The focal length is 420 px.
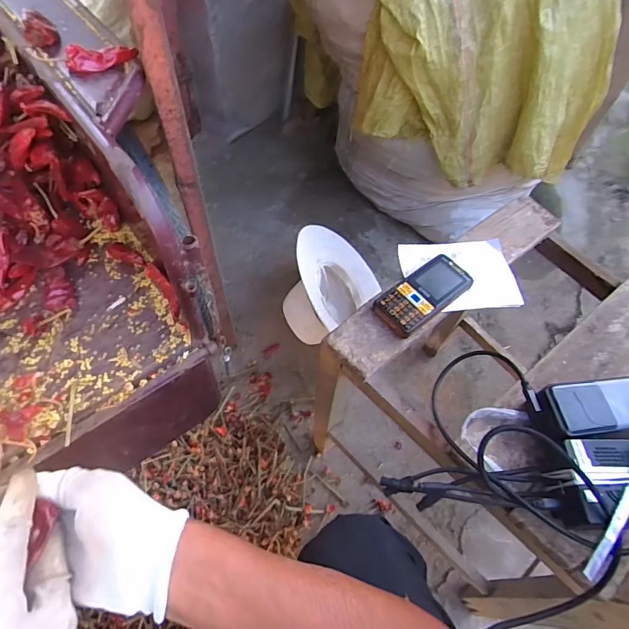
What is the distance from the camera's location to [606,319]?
50.3 cm

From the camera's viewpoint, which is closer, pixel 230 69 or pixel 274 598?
pixel 274 598

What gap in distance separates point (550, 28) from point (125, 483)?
0.89m

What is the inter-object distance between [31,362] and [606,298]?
2.346 feet

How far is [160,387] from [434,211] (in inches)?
32.80

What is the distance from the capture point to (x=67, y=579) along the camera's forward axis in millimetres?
281

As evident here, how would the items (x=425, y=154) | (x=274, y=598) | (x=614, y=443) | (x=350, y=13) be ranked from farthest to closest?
(x=425, y=154) > (x=350, y=13) > (x=614, y=443) > (x=274, y=598)

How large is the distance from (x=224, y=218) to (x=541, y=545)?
41.09 inches

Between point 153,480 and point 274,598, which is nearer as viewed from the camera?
point 274,598

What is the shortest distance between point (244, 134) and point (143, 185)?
105.3cm

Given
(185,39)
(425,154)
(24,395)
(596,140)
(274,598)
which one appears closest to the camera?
(274,598)

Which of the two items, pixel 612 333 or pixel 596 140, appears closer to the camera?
pixel 612 333

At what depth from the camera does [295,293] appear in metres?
0.91

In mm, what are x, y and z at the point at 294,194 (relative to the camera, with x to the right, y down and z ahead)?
(-58, -352, 1227)

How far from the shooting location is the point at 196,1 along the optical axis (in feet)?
3.32

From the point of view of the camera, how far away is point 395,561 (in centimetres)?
36.6

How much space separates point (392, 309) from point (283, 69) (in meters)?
1.16

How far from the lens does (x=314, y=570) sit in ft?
1.01

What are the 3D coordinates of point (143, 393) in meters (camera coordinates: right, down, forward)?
(-0.202, 0.093, 0.496)

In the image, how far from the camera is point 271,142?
1.32 metres

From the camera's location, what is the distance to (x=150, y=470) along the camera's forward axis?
70.6cm

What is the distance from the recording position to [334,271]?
967 mm

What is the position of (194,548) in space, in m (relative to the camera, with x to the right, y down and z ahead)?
(-0.080, 0.157, 0.282)
